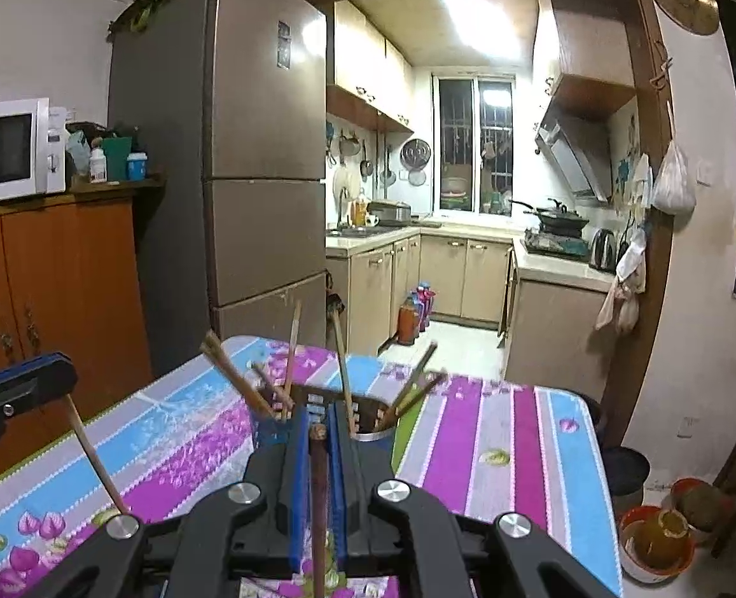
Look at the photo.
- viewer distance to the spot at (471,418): 59.5 cm
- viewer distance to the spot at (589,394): 160.2 cm
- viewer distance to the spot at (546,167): 304.2 cm
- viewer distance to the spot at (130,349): 100.3 cm
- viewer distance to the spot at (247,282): 109.4 cm
